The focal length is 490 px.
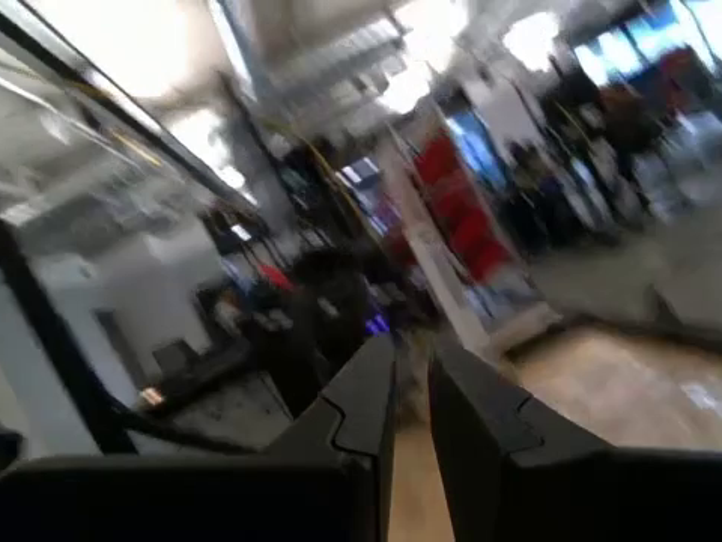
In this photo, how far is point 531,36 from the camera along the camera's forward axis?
4.335 metres

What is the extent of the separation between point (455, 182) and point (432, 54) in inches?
47.59

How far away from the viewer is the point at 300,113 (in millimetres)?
4277

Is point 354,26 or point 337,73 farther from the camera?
point 337,73

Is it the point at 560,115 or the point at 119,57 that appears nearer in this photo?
the point at 119,57

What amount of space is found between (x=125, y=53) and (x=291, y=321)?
270.3cm

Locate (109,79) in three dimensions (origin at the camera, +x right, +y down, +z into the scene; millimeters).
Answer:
(-1349, -1025, 2592)

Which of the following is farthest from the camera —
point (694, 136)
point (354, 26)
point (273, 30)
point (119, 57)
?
point (694, 136)

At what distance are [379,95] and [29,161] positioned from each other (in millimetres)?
2828

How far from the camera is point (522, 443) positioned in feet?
0.198

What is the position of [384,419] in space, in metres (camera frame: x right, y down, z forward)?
(0.003, 0.021, 0.069)

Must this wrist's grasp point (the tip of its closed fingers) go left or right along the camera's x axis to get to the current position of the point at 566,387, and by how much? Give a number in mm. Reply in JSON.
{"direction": "right", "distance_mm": 237}

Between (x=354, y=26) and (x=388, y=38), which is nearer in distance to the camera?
(x=354, y=26)

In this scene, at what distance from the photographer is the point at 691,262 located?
9.755 feet

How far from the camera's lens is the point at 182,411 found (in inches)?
45.03

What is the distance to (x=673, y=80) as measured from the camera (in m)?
4.093

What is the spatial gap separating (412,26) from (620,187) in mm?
2314

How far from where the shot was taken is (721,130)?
4.069m

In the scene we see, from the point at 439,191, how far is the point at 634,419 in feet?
13.608

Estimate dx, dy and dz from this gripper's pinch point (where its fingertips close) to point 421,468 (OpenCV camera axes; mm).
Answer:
(63, 217, 473)

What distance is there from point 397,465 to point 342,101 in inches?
161.80

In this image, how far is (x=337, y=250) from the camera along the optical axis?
629 millimetres

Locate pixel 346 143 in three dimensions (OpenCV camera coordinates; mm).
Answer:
(-133, -1163, 4493)

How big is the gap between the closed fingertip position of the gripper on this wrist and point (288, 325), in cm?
48.9

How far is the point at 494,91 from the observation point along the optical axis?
4.521m

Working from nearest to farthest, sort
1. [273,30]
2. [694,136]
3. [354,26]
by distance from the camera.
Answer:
1. [273,30]
2. [354,26]
3. [694,136]

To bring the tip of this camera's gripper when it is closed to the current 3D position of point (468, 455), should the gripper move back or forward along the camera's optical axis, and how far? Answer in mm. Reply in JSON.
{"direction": "back", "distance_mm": 34}
